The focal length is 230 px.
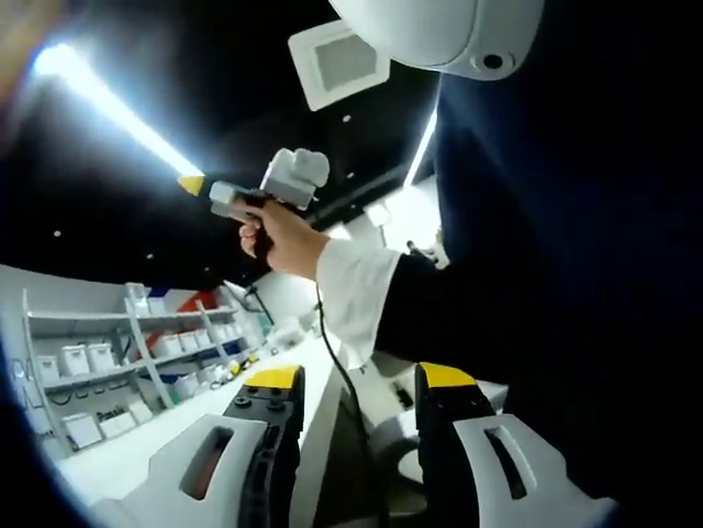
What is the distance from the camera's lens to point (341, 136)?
2.855 meters

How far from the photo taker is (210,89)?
123.7 centimetres

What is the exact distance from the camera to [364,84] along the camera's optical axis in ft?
6.203

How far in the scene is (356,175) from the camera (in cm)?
410.6

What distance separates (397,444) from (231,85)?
91.20 inches

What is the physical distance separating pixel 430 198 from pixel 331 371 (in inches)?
251.58

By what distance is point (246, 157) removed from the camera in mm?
2302

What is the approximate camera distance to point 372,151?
11.730 ft

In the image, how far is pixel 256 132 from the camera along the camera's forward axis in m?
2.037

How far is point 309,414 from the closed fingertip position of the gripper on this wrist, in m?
0.084

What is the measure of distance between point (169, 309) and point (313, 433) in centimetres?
440.4

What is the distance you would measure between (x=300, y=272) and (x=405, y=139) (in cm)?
420.6

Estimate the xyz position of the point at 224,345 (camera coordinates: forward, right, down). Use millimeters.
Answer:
(3791, -2526, 1584)

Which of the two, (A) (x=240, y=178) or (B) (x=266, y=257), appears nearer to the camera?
(B) (x=266, y=257)

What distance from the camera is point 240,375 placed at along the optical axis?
0.902 meters

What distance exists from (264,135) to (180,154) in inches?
38.71

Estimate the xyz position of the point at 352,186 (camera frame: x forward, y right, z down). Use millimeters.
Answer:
(4497, -72, -1541)

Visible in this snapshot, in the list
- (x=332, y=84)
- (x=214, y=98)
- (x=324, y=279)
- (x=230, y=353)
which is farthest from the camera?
(x=230, y=353)

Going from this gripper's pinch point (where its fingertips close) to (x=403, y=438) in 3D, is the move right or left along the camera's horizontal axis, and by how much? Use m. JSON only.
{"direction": "right", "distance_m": 0.051}

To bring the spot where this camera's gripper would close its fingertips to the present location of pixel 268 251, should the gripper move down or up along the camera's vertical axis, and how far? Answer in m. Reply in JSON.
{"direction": "up", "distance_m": 0.066}

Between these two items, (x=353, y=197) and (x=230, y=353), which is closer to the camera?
(x=230, y=353)

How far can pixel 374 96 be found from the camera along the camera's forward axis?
2.316m

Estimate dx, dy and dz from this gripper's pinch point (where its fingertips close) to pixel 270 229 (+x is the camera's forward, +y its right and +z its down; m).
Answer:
(0.142, -0.100, -0.092)

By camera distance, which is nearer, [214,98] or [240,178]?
[214,98]

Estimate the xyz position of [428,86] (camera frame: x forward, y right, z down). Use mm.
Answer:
(2467, 1033, -2493)

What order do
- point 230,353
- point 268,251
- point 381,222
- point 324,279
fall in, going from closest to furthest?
1. point 324,279
2. point 268,251
3. point 230,353
4. point 381,222

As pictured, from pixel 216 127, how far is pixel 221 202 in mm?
2192
